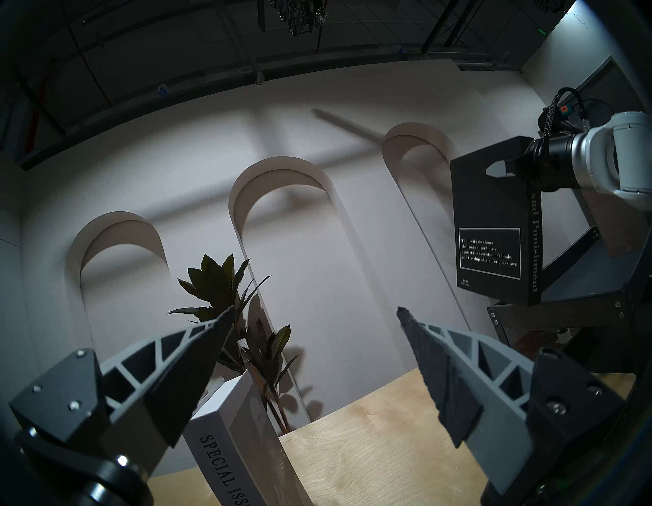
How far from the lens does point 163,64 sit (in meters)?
2.91

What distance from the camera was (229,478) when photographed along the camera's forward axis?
18.5cm

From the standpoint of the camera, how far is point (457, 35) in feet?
10.13

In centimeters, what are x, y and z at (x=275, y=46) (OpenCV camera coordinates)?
(-67.6, -315.6, 341.8)

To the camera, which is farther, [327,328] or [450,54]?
[450,54]

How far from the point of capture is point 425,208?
84.87 inches

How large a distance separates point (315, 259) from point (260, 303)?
54.7 cm

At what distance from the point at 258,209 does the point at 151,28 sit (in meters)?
2.97

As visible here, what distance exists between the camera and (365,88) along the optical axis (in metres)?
2.18

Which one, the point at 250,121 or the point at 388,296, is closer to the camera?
the point at 388,296

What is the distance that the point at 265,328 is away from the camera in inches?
60.40

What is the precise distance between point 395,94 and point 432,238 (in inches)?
55.71

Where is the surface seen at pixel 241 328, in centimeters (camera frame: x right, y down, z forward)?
(-48.6, 48.0, 151.2)

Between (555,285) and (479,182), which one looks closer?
(479,182)

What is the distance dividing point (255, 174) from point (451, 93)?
7.283ft

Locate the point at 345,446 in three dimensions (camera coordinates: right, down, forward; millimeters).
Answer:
(58, 427, 492)

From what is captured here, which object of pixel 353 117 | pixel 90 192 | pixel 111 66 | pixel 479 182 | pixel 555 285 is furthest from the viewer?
pixel 111 66

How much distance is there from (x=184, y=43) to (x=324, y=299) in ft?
12.47

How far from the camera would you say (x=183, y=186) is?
170.8 cm

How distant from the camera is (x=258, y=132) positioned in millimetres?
1905

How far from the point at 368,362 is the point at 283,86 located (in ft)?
7.79

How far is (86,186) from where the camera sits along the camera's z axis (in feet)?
5.24

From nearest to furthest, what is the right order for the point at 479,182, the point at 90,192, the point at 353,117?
the point at 479,182 < the point at 90,192 < the point at 353,117
